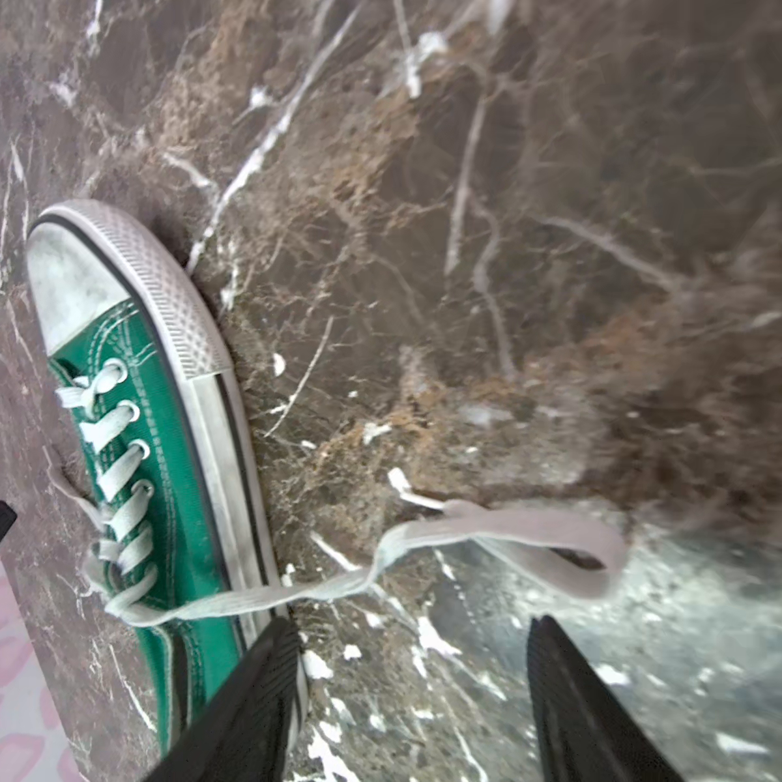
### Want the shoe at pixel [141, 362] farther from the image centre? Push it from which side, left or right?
Right

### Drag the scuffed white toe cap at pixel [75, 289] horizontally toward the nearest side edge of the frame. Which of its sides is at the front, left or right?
Left

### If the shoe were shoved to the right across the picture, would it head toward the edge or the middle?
The middle

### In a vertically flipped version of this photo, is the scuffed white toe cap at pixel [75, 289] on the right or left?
Left

